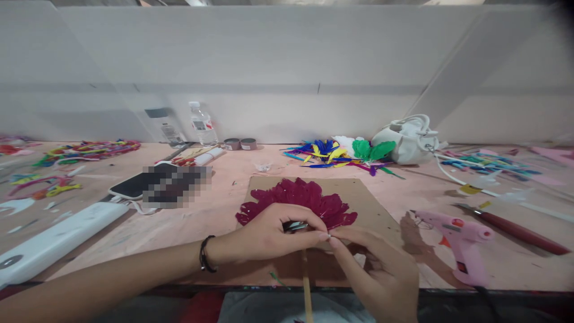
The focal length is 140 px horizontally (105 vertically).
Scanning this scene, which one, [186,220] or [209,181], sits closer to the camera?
[186,220]

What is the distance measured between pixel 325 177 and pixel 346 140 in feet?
0.929

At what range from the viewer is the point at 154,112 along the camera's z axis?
1.607 ft

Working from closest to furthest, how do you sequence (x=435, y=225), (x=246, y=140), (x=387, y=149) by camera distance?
1. (x=435, y=225)
2. (x=387, y=149)
3. (x=246, y=140)

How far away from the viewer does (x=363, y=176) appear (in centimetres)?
43.9

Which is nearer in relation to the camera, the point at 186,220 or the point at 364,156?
the point at 186,220

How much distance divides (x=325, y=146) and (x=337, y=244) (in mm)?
477

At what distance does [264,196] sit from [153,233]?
221 millimetres

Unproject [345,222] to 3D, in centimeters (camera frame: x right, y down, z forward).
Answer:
(12.7, 15.8, 28.5)

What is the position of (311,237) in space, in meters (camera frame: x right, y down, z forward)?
(0.033, 0.113, 0.164)

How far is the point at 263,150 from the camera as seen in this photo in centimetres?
58.9

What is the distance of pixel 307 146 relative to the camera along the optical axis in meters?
0.612

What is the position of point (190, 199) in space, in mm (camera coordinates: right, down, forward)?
(-236, 124, 370)

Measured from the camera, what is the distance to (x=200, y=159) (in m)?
0.498

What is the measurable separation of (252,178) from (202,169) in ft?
0.455

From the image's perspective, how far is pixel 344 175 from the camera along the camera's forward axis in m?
0.439

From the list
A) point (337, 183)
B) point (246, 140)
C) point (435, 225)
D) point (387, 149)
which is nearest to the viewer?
point (435, 225)

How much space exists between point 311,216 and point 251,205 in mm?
181

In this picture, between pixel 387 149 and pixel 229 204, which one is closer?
pixel 229 204

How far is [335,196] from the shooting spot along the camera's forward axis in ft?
1.148

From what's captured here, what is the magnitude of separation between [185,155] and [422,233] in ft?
2.406

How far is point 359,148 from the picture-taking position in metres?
0.530

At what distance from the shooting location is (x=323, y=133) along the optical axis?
62.6cm
